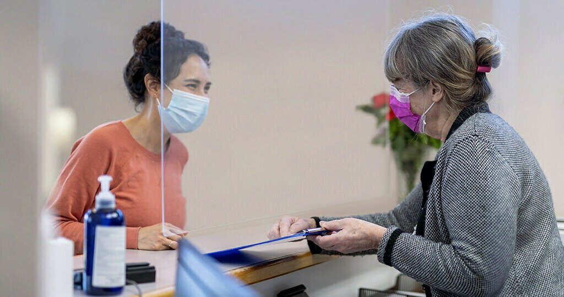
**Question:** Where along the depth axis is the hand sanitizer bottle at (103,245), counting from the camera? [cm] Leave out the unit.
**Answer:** 140.7

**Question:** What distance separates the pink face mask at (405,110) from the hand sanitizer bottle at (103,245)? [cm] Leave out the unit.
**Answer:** 71.1

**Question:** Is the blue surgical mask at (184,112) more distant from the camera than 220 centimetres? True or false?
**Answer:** False.

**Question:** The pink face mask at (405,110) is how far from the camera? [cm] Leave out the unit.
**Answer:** 175.1

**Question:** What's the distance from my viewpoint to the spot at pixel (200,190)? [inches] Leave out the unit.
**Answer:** 70.3

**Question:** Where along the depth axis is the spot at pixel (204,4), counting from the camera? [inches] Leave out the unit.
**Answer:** 69.6

